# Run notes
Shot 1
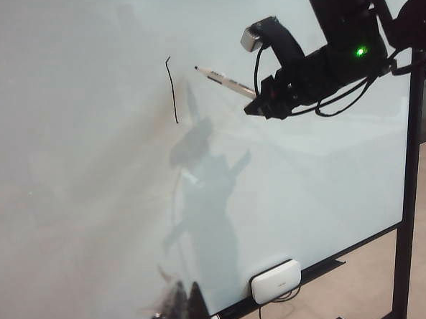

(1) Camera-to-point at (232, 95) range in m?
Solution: 0.600 m
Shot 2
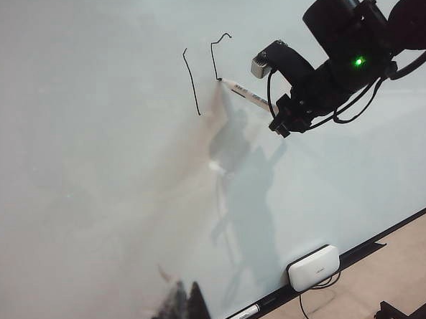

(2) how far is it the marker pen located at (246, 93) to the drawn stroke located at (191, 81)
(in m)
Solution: 0.102 m
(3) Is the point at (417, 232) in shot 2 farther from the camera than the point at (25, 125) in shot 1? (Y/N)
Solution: Y
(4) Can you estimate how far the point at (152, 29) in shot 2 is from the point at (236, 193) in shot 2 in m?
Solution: 0.319 m
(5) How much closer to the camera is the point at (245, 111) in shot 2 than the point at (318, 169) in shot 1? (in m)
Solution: 0.156 m
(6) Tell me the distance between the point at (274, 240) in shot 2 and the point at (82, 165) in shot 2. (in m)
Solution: 0.408 m
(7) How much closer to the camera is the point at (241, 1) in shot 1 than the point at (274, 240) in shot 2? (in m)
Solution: 0.112 m
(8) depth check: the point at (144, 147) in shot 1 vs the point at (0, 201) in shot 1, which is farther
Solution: The point at (144, 147) in shot 1
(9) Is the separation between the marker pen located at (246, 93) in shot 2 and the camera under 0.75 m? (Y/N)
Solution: Y
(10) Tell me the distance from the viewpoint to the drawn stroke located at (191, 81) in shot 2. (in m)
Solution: 0.541 m
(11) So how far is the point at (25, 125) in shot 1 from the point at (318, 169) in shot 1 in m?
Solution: 0.583 m
